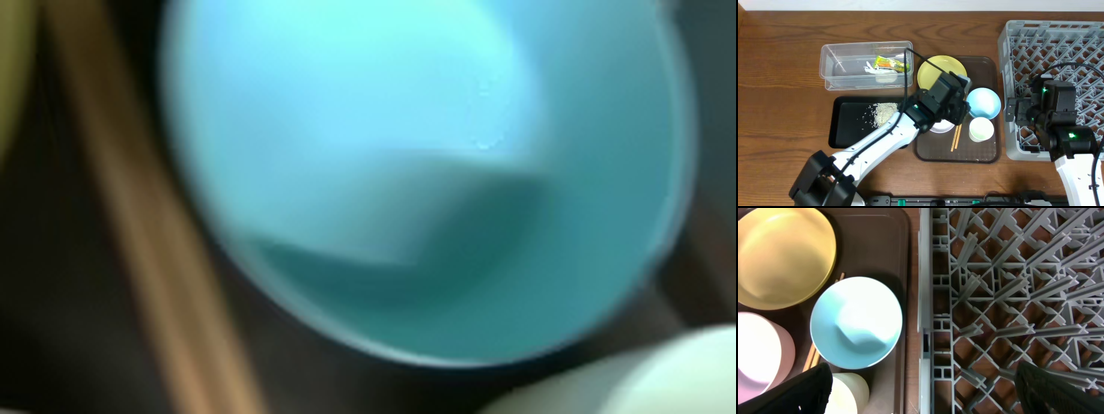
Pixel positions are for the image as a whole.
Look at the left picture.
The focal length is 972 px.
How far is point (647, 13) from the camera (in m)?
0.23
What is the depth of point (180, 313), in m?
0.22
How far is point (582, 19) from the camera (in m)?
0.24
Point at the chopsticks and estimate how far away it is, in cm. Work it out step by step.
Location: (165, 239)
Edge pixels: (160, 358), (232, 331)
Size in pixels = √((232 - 160)² + (358 - 331)²) = 77 px
True size ≈ 1.7 cm
Distance from the camera = focal length · true size / size in pixels = 972 · 1.7 / 77 = 21.5 cm
